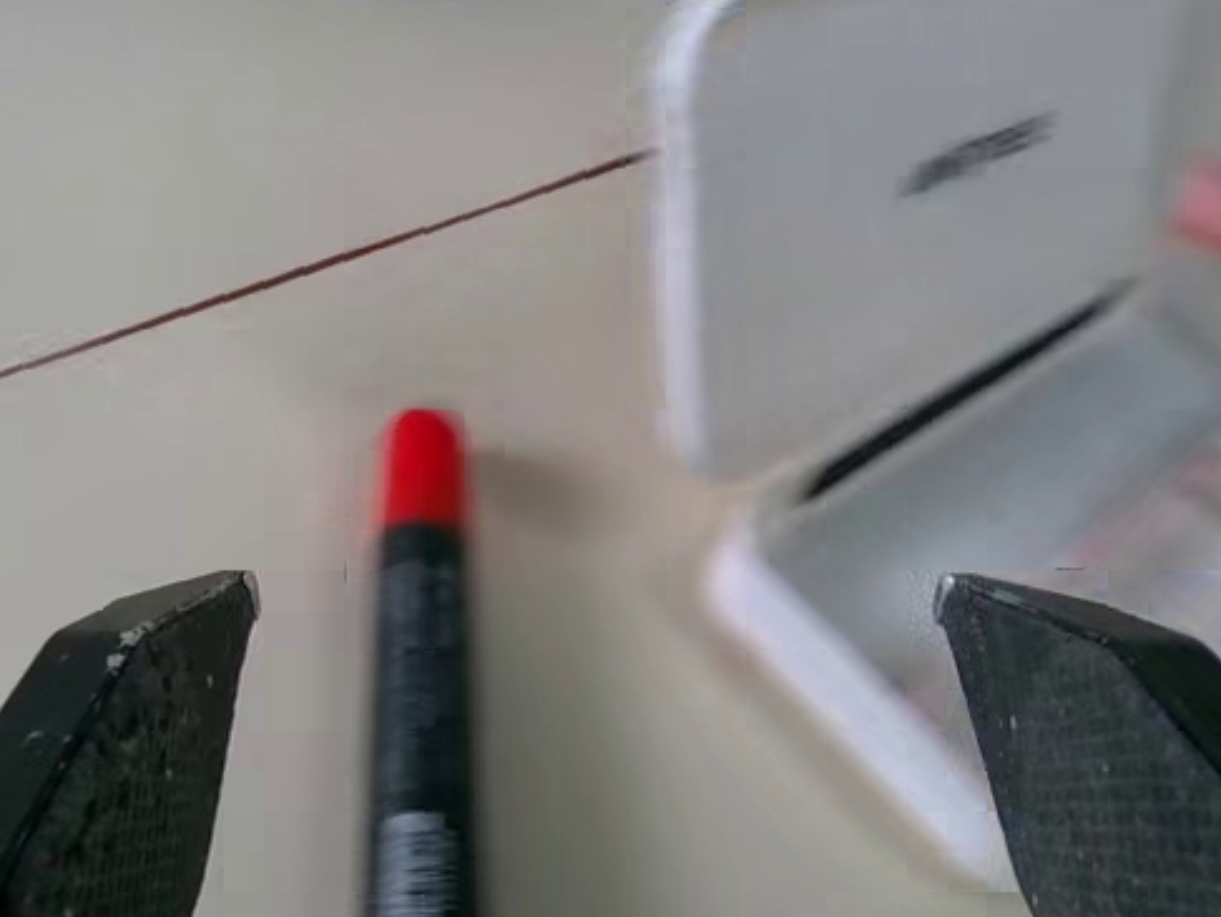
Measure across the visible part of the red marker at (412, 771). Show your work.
Actual span ≈ 1.7 cm
Endpoints: (370, 771), (473, 771)
Span in the image = 473 − 370 = 103 px
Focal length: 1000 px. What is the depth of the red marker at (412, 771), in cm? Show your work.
Distance = focal length × actual span / span in the image = 1000 × 1.7 / 103 = 16.5 cm
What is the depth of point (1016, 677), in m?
0.09
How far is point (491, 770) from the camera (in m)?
0.18
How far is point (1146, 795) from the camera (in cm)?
7.0
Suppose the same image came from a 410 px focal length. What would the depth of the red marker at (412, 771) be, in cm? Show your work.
Distance = focal length × actual span / span in the image = 410 × 1.7 / 103 = 6.8 cm
